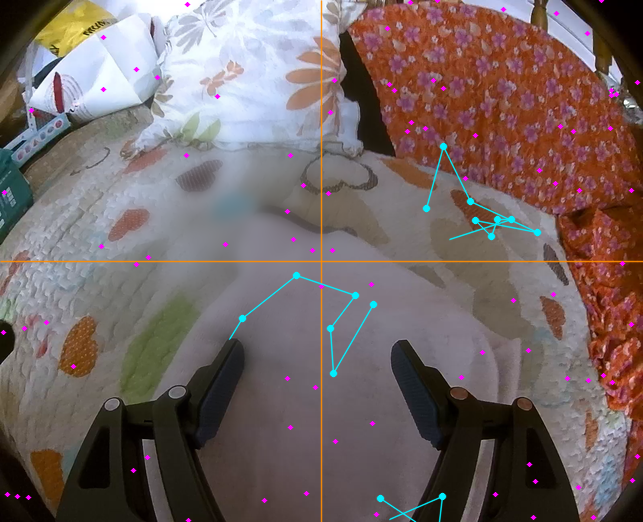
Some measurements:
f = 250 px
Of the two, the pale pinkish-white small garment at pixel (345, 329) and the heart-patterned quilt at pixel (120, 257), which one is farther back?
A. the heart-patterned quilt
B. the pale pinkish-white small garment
A. the heart-patterned quilt
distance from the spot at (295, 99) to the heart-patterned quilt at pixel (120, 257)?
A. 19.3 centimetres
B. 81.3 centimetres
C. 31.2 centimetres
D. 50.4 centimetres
C. 31.2 centimetres
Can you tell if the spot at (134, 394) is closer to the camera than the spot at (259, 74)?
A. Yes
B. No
A. Yes
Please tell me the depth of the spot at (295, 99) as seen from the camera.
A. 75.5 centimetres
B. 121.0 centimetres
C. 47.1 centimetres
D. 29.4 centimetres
D. 29.4 centimetres
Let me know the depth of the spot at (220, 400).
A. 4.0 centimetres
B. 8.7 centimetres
B. 8.7 centimetres
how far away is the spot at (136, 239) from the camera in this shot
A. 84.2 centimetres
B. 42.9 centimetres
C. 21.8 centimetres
C. 21.8 centimetres
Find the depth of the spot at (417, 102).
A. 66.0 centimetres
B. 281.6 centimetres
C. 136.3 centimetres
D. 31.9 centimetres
D. 31.9 centimetres
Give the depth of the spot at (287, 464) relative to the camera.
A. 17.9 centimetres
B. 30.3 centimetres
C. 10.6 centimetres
C. 10.6 centimetres
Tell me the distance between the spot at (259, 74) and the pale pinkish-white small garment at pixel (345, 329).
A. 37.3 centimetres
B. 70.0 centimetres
A. 37.3 centimetres
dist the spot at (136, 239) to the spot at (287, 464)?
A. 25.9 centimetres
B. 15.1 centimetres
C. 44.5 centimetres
A. 25.9 centimetres
